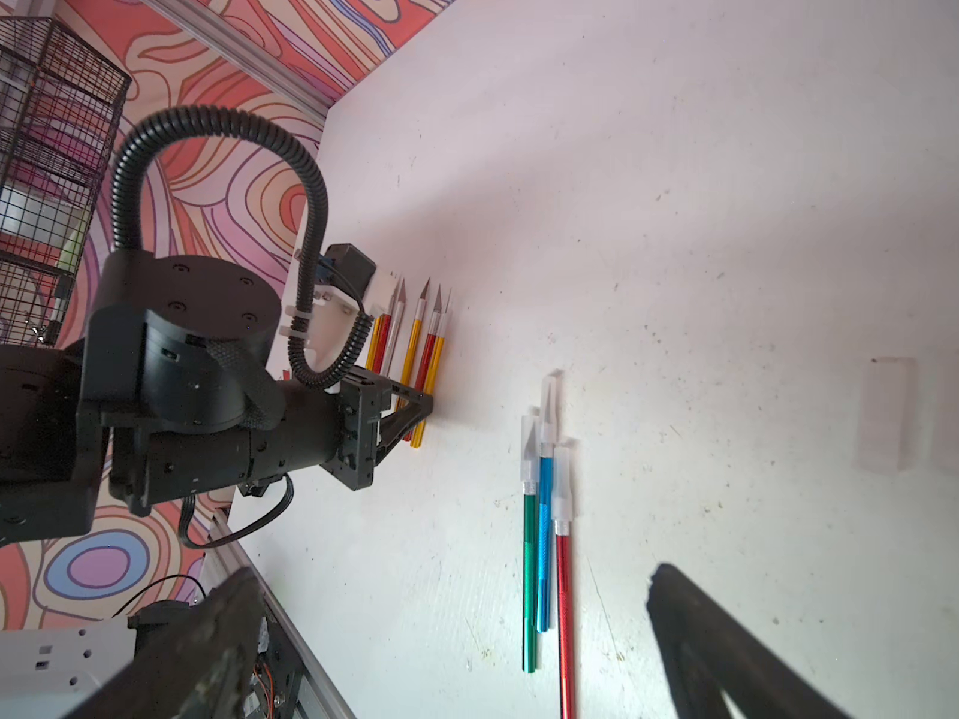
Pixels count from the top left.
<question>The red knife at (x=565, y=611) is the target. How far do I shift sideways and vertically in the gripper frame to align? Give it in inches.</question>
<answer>You'd move 2.4 inches right and 5.4 inches down.</answer>
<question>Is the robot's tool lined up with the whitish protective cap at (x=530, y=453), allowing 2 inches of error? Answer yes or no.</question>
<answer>No</answer>
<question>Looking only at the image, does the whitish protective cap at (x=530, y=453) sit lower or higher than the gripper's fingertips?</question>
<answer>The whitish protective cap at (x=530, y=453) is higher in the image.</answer>
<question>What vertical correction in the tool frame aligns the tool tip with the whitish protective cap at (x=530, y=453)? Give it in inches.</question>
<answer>The gripper should go 3.3 inches down.</answer>
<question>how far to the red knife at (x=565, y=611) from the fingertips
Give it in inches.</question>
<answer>I estimate 6.8 inches.</answer>
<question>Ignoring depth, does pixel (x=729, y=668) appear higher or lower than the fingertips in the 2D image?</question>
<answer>Pixel (x=729, y=668) is lower in the 2D image.</answer>
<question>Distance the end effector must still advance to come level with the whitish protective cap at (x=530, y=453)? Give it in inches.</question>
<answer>6.0 inches in the pointing direction.</answer>
